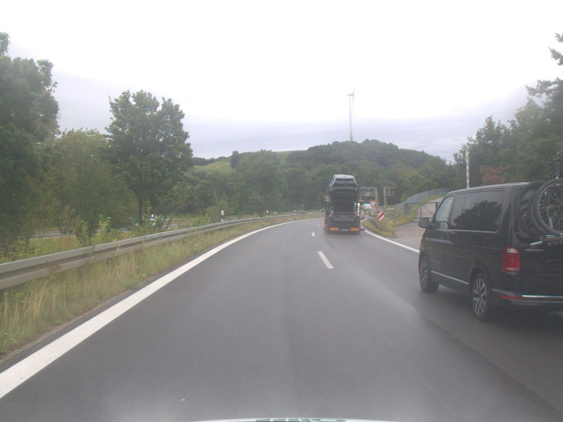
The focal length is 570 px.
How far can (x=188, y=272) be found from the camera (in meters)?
13.6

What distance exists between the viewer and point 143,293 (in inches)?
394

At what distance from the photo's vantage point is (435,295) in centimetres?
1059

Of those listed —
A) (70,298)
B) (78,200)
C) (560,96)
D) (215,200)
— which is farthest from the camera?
(78,200)

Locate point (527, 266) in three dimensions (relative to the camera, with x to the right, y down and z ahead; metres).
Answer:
(2.84, 0.61, 6.61)

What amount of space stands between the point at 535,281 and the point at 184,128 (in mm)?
32280

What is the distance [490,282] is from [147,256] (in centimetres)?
738

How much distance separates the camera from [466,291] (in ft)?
29.7

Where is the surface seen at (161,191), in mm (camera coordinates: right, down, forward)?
(-7541, -1198, 35541)

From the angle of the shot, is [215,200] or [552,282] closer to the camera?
[552,282]

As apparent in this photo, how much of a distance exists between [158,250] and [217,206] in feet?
60.5

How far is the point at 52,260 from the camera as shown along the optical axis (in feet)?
27.9

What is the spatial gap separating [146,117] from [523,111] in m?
59.7

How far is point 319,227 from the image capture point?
117 ft

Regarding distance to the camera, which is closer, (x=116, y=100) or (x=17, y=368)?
(x=17, y=368)

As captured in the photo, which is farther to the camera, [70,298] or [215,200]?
[215,200]

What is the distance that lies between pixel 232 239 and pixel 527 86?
17.2 metres

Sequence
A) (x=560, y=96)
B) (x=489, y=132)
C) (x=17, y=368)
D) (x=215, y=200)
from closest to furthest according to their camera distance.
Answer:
(x=17, y=368) < (x=560, y=96) < (x=215, y=200) < (x=489, y=132)

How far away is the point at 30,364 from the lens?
5.42m

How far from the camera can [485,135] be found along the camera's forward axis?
264ft

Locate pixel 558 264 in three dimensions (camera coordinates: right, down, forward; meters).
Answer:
(3.14, 0.59, 6.51)

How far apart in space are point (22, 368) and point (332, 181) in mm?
33448

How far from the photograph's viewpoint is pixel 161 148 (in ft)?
126
